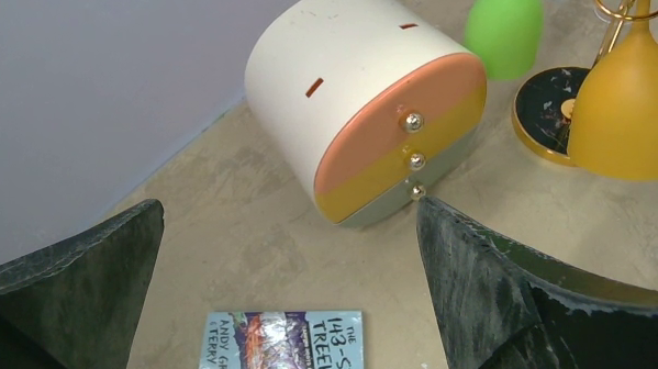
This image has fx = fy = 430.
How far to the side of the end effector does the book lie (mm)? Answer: left: 45 mm
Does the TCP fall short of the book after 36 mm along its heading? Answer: yep
